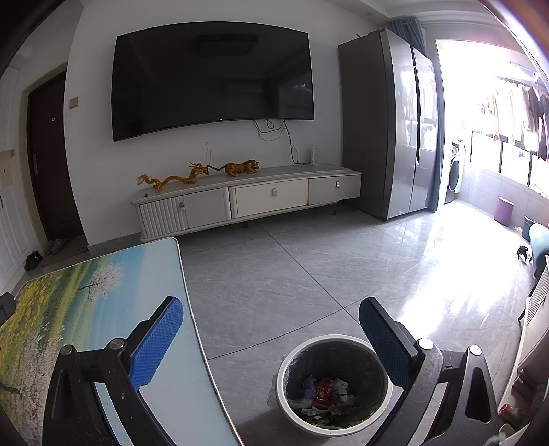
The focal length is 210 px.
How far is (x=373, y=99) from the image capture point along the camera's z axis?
4.421 ft

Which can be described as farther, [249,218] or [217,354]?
[249,218]

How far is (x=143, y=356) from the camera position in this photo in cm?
6.8

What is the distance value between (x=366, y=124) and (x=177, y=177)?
1.615 m

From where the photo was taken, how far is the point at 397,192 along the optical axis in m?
1.573

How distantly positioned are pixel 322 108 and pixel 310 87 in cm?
26.5

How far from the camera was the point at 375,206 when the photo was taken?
172.1cm

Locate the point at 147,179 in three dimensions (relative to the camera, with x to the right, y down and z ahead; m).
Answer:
(-0.833, -0.403, 1.205)

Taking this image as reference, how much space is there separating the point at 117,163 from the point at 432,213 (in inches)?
121.58

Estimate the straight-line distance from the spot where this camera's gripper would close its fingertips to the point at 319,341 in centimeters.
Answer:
39.3

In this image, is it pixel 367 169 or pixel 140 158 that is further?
pixel 367 169

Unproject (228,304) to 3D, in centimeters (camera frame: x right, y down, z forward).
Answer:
(-19.3, 30.0, 92.1)

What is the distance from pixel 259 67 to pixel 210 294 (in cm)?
161.5

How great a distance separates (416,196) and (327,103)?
1.257 meters

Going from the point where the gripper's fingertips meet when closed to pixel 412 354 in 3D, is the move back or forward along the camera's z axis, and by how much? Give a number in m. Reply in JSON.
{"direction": "back", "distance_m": 0.071}

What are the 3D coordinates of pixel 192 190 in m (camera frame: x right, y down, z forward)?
(-0.492, -0.302, 1.238)

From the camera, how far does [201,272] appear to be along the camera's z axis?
45.05 inches

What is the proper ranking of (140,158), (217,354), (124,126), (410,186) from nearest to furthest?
(217,354)
(124,126)
(140,158)
(410,186)

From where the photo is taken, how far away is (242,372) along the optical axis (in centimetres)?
61.7

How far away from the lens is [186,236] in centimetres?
155.2

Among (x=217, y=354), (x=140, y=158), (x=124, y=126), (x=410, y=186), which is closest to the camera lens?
(x=217, y=354)

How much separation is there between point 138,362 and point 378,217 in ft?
6.505

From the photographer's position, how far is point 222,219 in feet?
4.623

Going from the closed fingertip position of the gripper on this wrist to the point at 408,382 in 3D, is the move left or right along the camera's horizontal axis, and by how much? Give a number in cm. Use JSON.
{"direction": "right", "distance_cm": 5.1}

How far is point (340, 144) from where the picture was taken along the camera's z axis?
1.894 m

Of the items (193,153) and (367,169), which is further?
(367,169)

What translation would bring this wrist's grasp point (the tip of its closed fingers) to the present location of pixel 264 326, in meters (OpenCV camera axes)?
(-0.026, 0.317, 0.682)
